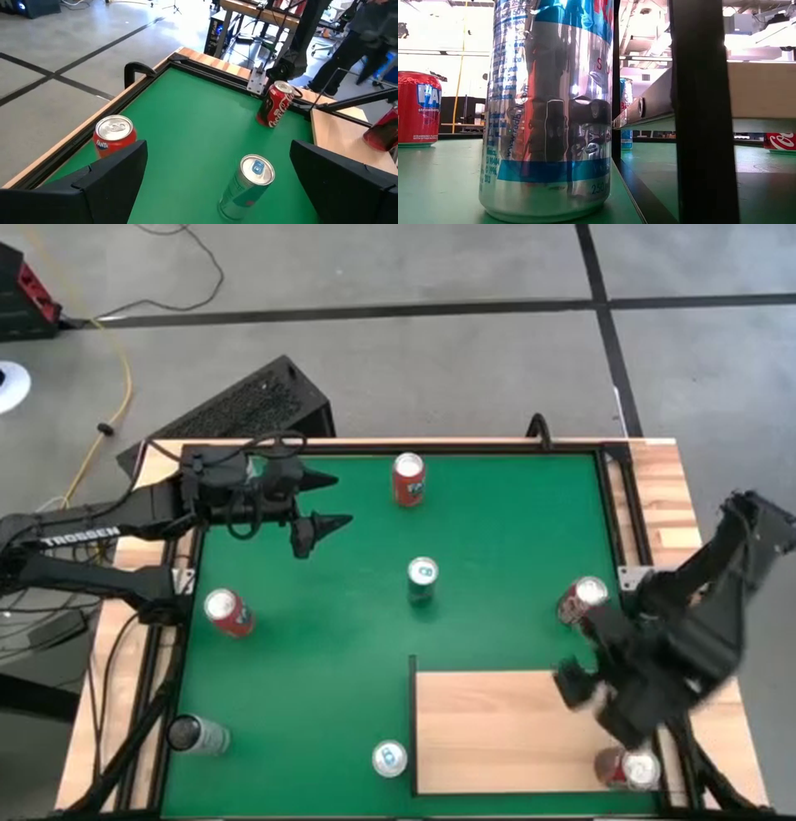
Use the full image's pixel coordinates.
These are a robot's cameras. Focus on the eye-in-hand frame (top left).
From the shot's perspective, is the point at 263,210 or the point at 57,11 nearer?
the point at 263,210

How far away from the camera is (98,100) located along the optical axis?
5.068 feet

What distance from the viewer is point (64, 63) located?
1825mm

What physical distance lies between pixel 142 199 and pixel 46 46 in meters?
2.295

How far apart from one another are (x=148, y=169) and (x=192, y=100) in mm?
266

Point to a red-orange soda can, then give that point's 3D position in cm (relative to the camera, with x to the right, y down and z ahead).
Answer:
[114, 135], at (-12.7, 3.0, 29.6)

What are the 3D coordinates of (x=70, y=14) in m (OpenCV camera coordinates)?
(-1.769, -1.371, 2.708)

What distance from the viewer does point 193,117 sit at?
0.553 metres

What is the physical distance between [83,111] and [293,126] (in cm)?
138.6

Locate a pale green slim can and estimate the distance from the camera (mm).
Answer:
(248,182), 278 mm

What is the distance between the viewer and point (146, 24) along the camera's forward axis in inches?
116.12

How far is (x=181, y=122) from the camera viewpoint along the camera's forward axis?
0.529m

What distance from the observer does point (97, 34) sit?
7.837 ft

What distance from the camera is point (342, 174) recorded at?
7.2 cm

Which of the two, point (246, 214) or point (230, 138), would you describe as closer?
point (246, 214)

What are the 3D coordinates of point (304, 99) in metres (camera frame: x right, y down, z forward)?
(0.367, -0.055, 0.710)

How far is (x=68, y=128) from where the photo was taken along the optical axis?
1.296 m

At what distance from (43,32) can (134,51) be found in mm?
996

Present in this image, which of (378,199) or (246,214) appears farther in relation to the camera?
(246,214)
